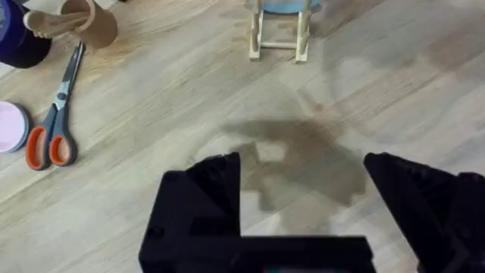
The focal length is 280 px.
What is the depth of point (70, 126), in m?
0.436
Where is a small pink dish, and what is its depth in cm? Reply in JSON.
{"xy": [14, 117], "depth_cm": 43.3}
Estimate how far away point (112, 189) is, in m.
0.423
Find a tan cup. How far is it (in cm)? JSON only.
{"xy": [96, 32], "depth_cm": 40.5}
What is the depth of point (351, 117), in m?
0.398
